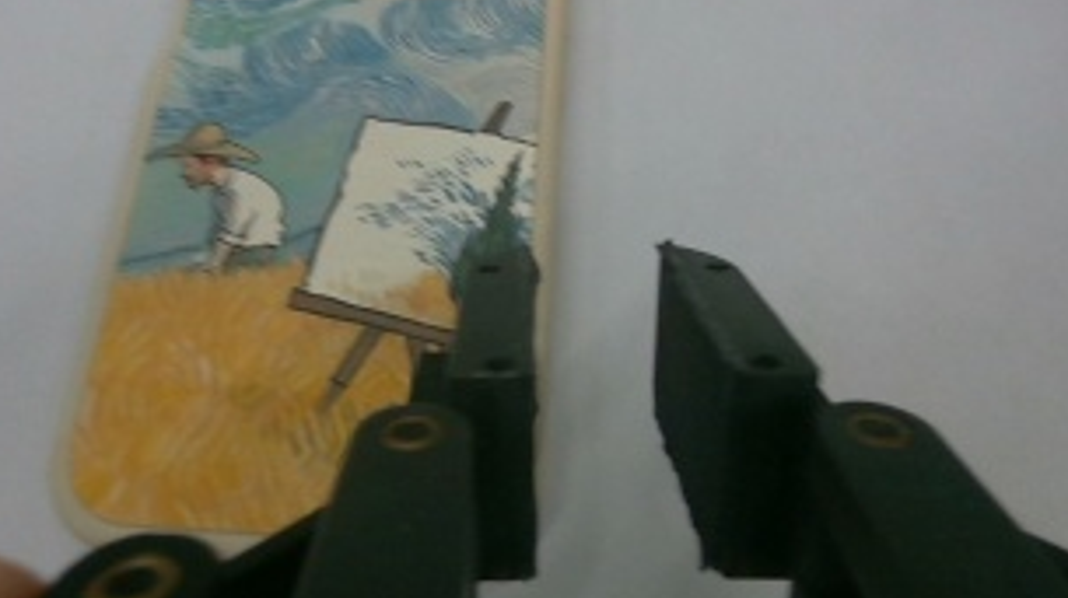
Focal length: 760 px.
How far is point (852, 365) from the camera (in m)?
0.149
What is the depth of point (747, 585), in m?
0.133
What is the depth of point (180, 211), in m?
0.143
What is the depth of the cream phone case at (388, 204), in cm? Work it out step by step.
Actual size: about 8.1 cm
Endpoints: (142, 145), (547, 243)
Size in the image = sqrt((547 - 142)^2 + (243 - 145)^2) = 417 px
Depth = focal length * actual size / size in the image = 760 * 8.1 / 417 = 14.8 cm
